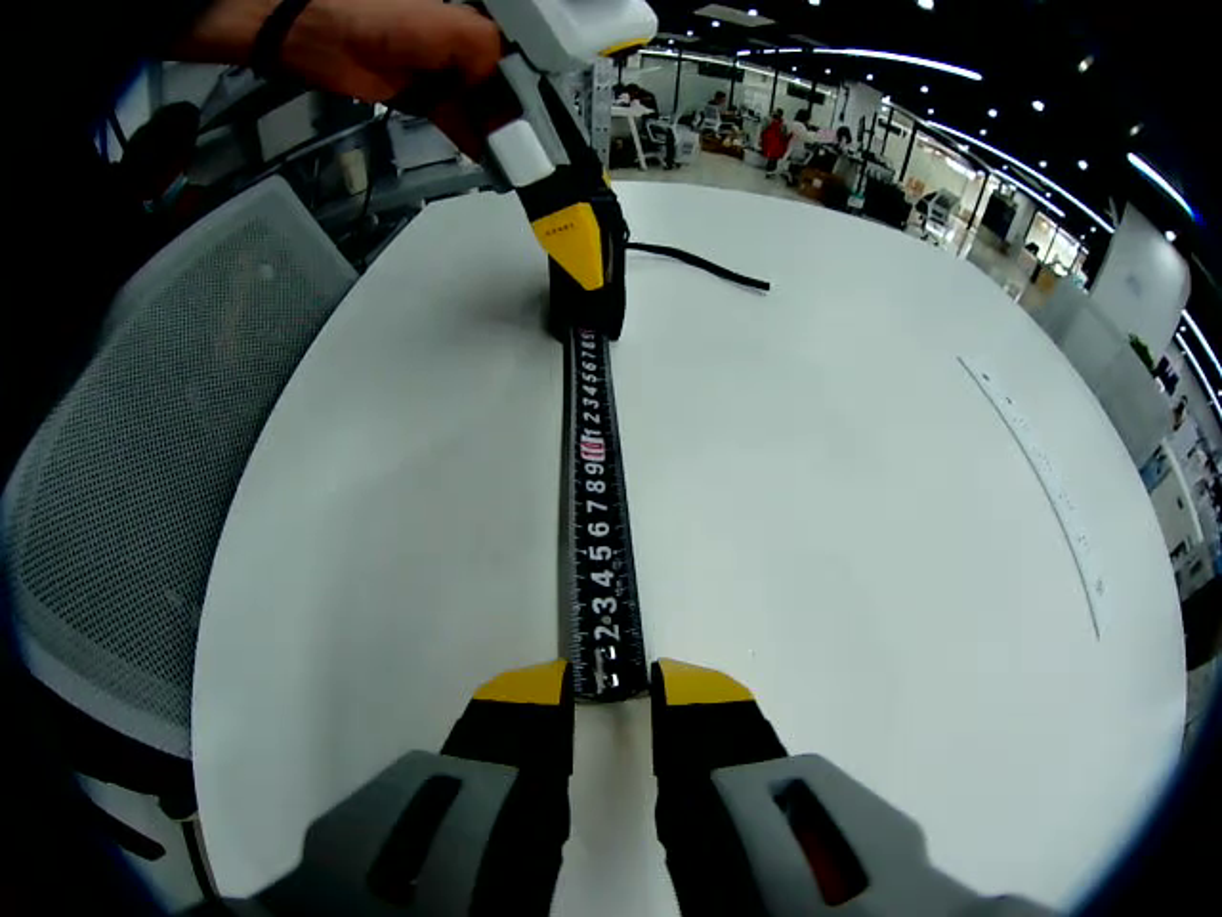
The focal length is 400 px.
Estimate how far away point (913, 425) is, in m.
0.22
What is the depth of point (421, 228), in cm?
39.2
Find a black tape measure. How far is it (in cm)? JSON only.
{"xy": [596, 553], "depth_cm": 14.1}
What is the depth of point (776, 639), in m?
0.14
